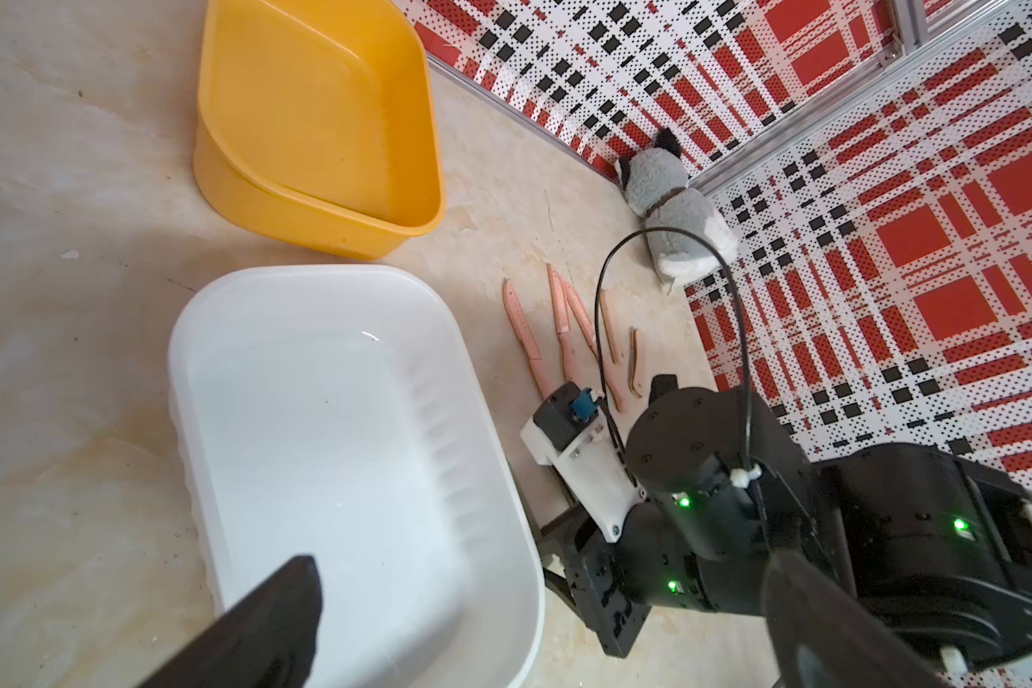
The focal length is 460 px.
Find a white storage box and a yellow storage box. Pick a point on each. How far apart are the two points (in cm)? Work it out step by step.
White storage box: pixel (343, 456), depth: about 29.8 cm
Yellow storage box: pixel (316, 134), depth: about 38.2 cm
Gap across the image: about 23.3 cm
Depth gap = 38.2 - 29.8 = 8.4 cm
Distance = sqrt(gap across the image^2 + depth gap^2) = sqrt(23.3^2 + 8.4^2) = 24.8 cm
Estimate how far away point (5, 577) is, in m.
0.186
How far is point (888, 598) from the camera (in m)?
0.201
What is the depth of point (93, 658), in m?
0.194
